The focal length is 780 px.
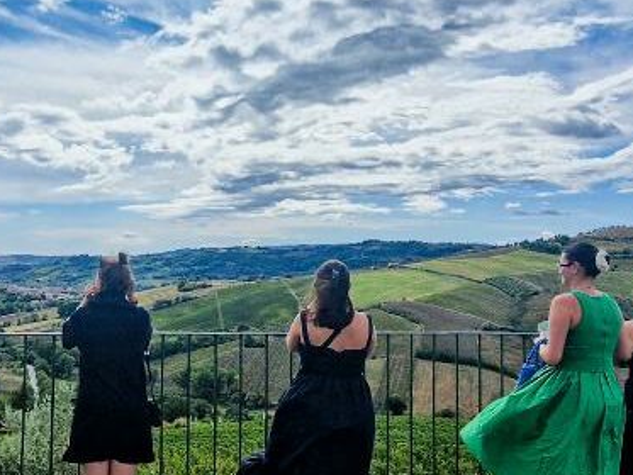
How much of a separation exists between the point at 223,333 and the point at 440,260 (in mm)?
61871

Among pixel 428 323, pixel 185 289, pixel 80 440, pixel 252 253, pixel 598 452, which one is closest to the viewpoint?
pixel 80 440

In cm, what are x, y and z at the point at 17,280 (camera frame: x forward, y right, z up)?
(7107, -2885, -426)

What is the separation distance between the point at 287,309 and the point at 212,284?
12228 millimetres

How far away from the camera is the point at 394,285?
51.0 m

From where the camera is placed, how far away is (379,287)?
1972 inches

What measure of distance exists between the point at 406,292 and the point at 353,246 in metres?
33.4

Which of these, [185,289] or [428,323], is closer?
[428,323]

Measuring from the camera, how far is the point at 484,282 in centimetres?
5288

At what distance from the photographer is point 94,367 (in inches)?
173

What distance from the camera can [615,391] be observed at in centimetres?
521

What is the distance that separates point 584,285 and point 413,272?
5374 cm

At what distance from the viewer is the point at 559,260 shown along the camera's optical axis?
505cm

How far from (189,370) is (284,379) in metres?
1.00

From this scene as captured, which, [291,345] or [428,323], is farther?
[428,323]

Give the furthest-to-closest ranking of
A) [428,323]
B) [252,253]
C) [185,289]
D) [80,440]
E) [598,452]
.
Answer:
[252,253] > [185,289] > [428,323] > [598,452] > [80,440]

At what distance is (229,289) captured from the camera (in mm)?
60427

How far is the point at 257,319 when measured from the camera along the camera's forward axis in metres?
48.5

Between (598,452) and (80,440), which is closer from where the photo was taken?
(80,440)

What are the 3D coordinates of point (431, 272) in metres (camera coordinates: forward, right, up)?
(58.04, 7.73, -2.48)

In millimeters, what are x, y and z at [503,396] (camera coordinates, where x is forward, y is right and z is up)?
(5567, 1197, -1066)

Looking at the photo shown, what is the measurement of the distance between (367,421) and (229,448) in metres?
7.63

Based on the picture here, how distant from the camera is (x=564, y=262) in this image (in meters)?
5.04
